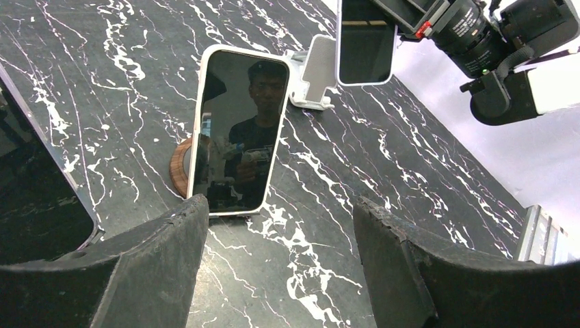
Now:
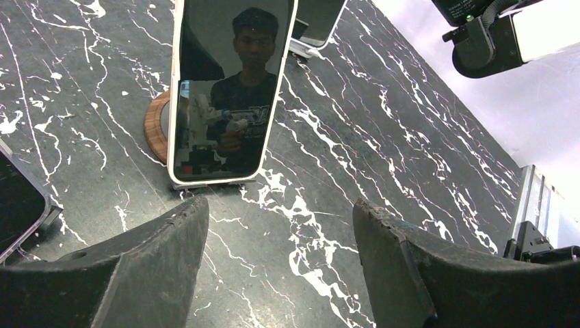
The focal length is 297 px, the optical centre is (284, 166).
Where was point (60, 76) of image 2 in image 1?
[108, 127]
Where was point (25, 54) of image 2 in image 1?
[84, 110]
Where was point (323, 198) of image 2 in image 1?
[320, 231]
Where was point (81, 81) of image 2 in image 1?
[123, 131]
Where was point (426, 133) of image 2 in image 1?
[424, 173]
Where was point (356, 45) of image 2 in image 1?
[357, 94]
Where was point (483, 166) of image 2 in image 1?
[482, 205]
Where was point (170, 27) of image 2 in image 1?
[195, 85]
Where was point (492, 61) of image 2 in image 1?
moved
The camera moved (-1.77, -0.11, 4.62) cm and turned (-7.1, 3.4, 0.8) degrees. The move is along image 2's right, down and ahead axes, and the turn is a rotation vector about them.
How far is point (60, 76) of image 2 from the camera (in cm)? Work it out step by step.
Match in image 1: (108, 127)
Lens distortion: small
Without the rotation = (108, 127) rotated by (7.1, -3.4, -0.8) degrees = (78, 89)
Disparity in x = 78 - 60 = 18 px
Pixels from centre = 78 - 284 = -206 px
Depth = (focal length * move right - pixels from centre * move ahead) / disparity = (297 * (-1.77) - (-206) * 4.62) / 18 = (-525.69 - (-951.72)) / 18 = 426.03 / 18 = 23.7 cm
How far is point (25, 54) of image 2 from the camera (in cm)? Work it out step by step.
Match in image 1: (84, 110)
Lens distortion: small
Without the rotation = (84, 110) rotated by (7.1, -3.4, -0.8) degrees = (49, 71)
Disparity in x = 49 - 25 = 24 px
Pixels from centre = 49 - 284 = -235 px
Depth = (focal length * move right - pixels from centre * move ahead) / disparity = (297 * (-1.77) - (-235) * 4.62) / 24 = (-525.69 - (-1085.7)) / 24 = 560.01 / 24 = 23.3 cm
